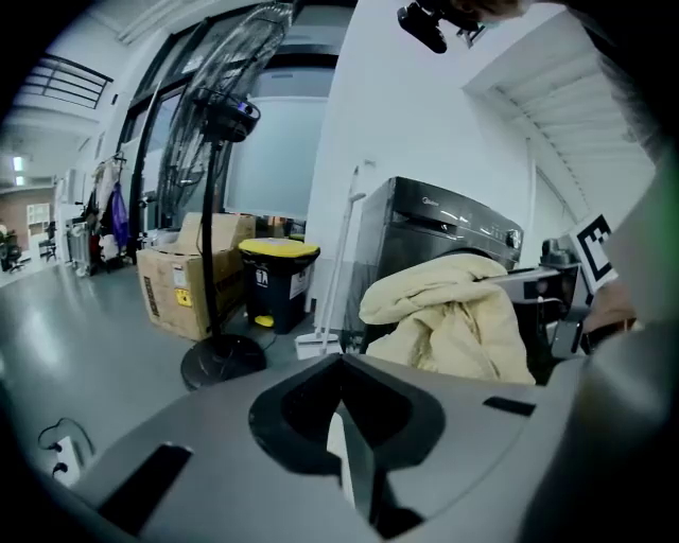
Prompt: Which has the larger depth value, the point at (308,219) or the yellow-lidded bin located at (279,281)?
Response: point at (308,219)

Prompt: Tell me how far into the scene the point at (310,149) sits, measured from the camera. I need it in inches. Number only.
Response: 48.1

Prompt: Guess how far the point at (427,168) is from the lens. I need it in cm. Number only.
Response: 100.2

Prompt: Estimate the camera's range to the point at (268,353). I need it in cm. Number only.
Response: 78.6

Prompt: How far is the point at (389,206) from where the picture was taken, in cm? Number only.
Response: 38.9

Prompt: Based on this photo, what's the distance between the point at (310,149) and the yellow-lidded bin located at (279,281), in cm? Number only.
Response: 123.0

